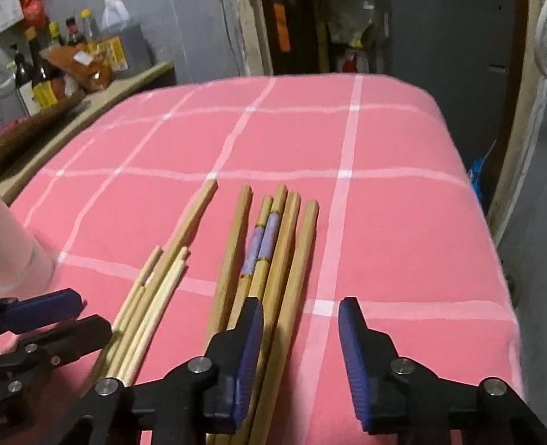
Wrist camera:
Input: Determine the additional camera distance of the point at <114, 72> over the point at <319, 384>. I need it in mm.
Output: 575 millimeters
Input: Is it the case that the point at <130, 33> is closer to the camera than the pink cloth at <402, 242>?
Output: no
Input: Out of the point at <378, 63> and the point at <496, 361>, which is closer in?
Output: the point at <496, 361>
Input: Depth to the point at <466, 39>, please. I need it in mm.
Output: 768 millimeters
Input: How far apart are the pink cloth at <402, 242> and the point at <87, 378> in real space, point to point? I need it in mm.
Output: 197 millimeters
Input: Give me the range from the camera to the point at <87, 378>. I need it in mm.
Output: 137 millimeters
